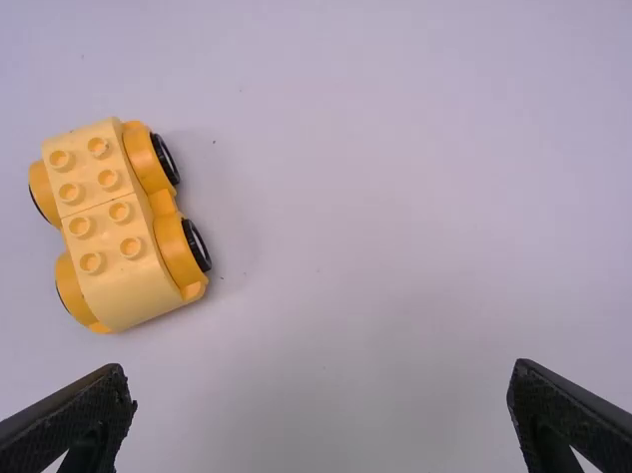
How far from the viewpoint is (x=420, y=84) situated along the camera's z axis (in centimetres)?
22.8

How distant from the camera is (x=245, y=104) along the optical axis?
21.9 cm

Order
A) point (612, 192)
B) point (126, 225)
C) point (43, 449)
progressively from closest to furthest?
point (43, 449)
point (126, 225)
point (612, 192)

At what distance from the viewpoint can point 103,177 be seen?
162 millimetres

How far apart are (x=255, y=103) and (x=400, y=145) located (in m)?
0.084

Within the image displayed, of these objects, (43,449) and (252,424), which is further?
(252,424)

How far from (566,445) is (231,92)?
0.212 metres

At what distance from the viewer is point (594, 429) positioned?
6.6 cm

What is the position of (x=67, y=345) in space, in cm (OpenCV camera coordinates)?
(-11.5, 5.1, 18.0)

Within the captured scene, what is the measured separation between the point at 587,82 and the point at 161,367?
0.286 metres

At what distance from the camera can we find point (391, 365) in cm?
18.4

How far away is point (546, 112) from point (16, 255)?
295mm

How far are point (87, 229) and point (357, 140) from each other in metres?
0.138

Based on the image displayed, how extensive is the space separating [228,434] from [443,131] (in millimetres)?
191

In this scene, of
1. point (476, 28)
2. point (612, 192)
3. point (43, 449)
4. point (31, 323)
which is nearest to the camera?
point (43, 449)

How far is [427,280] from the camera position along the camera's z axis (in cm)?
19.6

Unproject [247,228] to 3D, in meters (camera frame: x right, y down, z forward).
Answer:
(-0.035, -0.004, 0.199)

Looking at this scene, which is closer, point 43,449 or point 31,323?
point 43,449

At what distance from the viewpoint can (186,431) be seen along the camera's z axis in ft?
0.565

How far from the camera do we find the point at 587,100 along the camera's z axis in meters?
0.231

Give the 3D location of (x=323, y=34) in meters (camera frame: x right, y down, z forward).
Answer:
(0.005, -0.121, 0.234)

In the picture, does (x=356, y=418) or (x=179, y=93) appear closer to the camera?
(x=356, y=418)

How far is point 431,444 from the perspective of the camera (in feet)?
0.576
